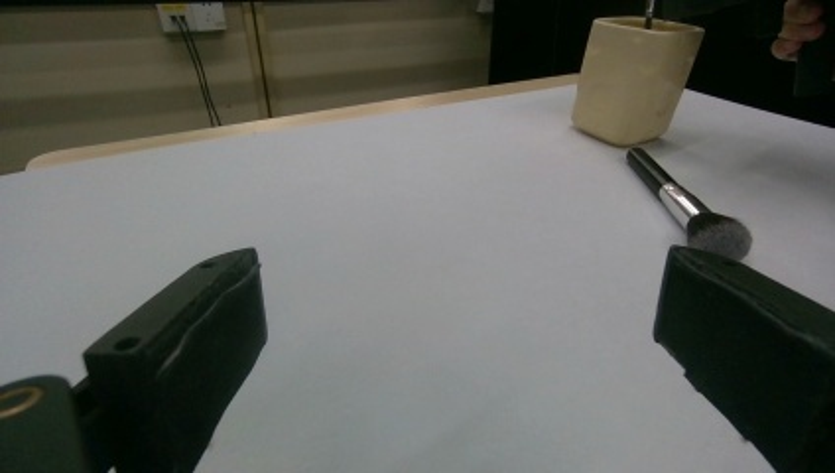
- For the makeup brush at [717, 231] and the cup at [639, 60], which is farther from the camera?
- the cup
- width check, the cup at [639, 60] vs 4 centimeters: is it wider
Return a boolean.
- true
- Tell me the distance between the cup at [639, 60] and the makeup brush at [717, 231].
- 19.4 centimeters
